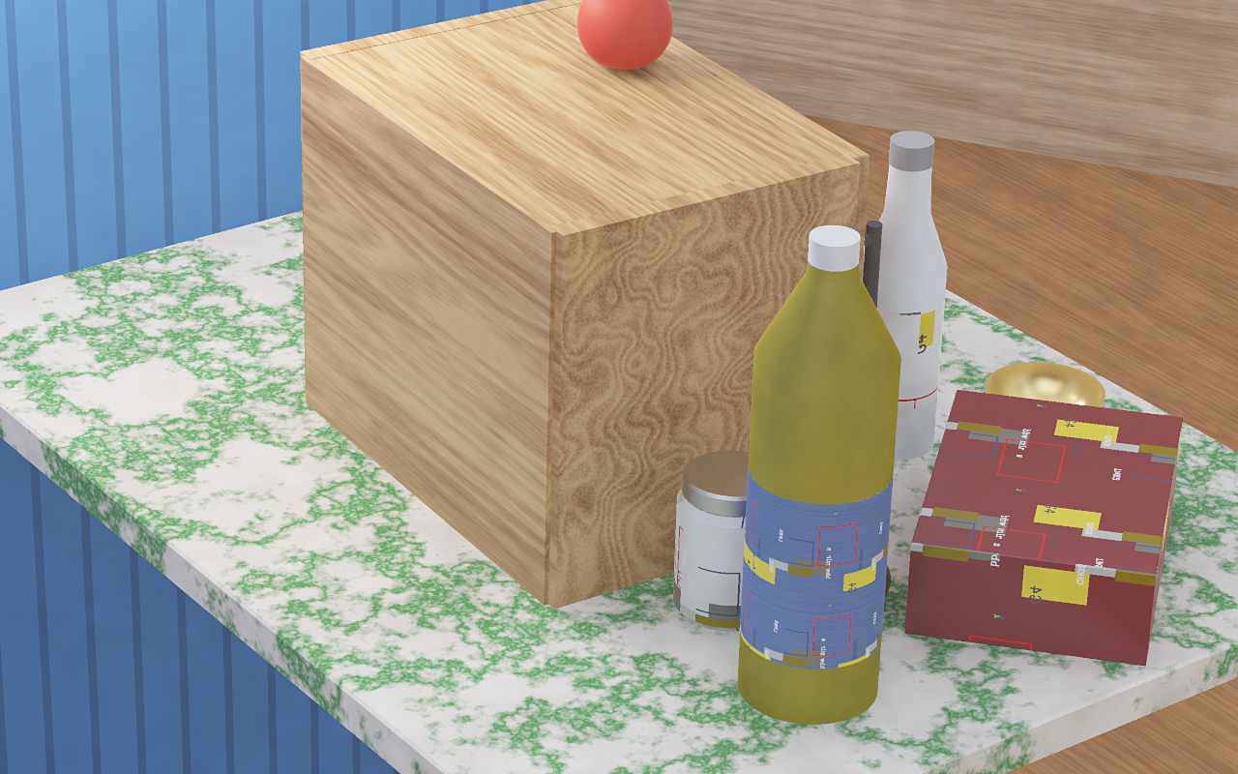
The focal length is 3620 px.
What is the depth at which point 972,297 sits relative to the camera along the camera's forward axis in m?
4.511

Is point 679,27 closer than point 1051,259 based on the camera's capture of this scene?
No

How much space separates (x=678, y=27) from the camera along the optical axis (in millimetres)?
5021

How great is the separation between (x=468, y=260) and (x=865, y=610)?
1.147 ft

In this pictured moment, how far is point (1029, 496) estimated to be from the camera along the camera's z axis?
2.353 m

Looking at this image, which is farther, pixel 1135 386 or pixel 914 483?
pixel 1135 386

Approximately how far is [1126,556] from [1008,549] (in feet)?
0.244

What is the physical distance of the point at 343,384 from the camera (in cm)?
252.5

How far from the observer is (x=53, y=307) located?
2711 mm

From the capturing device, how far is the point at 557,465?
7.526ft

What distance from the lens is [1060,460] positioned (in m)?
2.399

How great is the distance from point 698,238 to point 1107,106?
2.651m

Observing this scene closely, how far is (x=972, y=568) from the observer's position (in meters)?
2.294

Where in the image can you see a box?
(1045, 527)

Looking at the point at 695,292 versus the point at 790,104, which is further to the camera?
the point at 790,104

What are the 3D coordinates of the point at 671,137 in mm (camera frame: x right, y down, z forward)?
(34, -162, 2358)

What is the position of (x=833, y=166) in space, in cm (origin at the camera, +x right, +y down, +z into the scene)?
(13.7, -14.1, 232.3)

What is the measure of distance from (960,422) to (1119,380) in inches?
75.35
